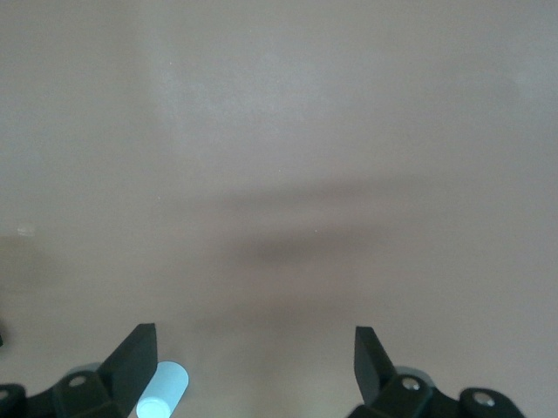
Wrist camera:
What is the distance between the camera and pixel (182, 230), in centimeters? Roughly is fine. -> 57 cm.
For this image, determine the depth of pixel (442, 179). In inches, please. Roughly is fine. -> 22 in.
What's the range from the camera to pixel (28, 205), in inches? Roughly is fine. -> 22 in.
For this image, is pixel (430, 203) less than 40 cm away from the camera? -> No.
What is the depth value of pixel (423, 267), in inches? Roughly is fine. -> 23 in.
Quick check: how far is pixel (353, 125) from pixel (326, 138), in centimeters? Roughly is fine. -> 5 cm.
